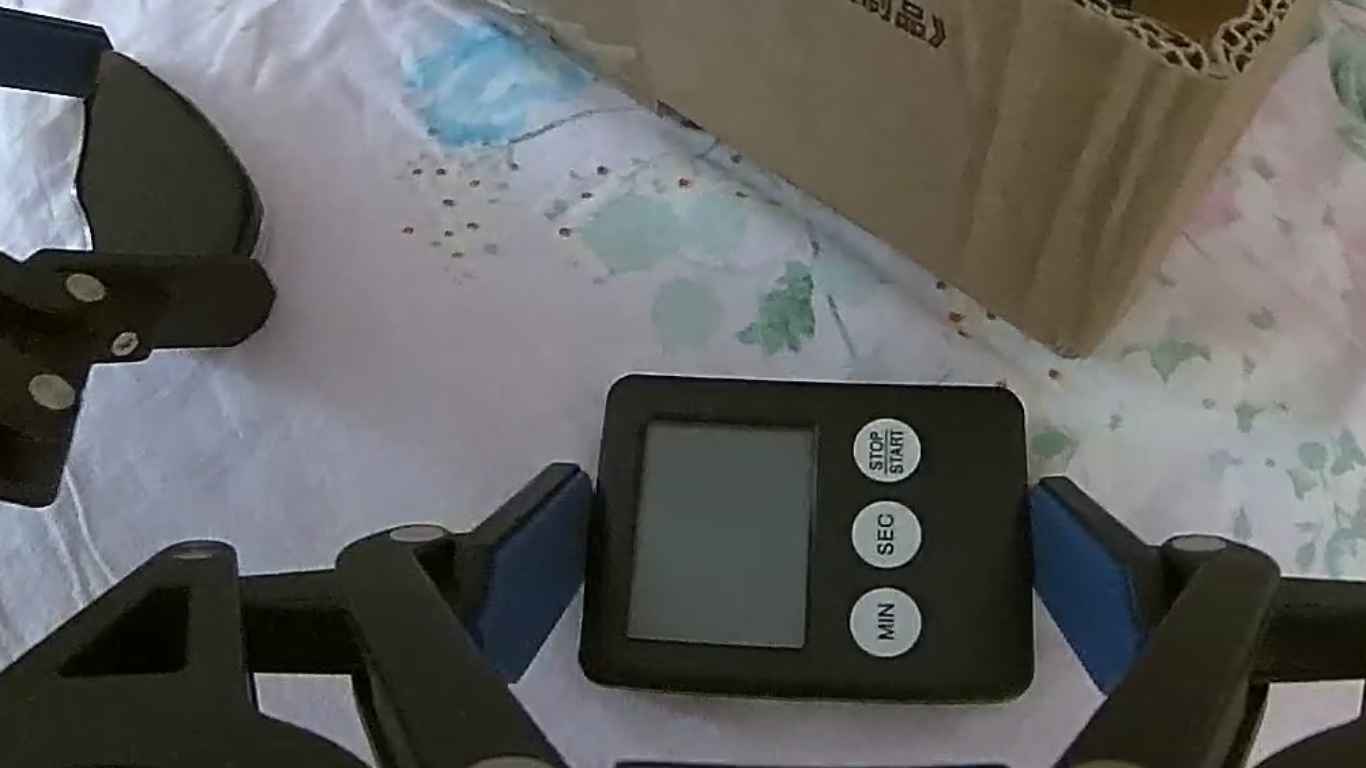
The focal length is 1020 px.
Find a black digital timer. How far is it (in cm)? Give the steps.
Location: (781, 542)
Opposite edges: (805, 698), (816, 383)
Size in pixels = √((816 − 805)² + (698 − 383)²) = 315 px
Physical size ≈ 4.5 cm
Depth = focal length × physical size ÷ size in pixels = 1020 × 4.5 ÷ 315 = 14.6 cm
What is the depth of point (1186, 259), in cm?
18.6
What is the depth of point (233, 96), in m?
0.20
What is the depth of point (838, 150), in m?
0.17
